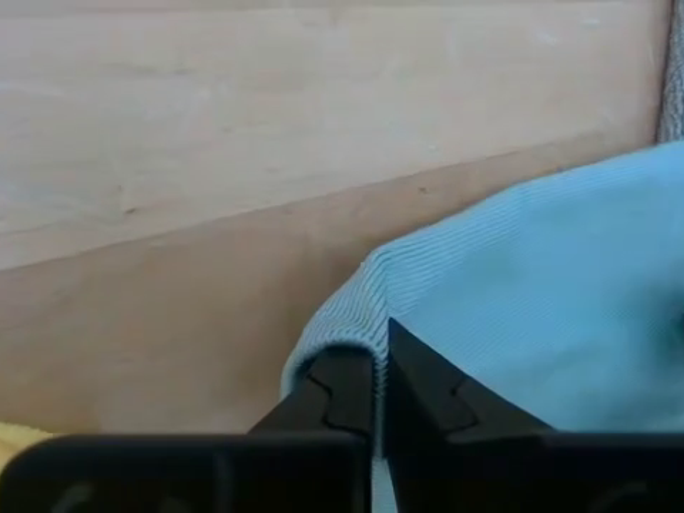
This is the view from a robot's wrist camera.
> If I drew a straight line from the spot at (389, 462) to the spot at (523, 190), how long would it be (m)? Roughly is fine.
Around 0.10 metres.
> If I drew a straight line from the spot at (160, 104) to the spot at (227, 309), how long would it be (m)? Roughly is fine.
Around 0.05 metres.
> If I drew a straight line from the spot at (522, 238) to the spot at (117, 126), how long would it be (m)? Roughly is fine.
Around 0.12 metres.
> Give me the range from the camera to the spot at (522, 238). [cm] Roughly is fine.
Around 15 centimetres.
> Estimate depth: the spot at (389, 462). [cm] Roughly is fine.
Around 9 centimetres.
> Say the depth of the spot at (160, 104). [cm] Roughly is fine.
Around 10 centimetres.
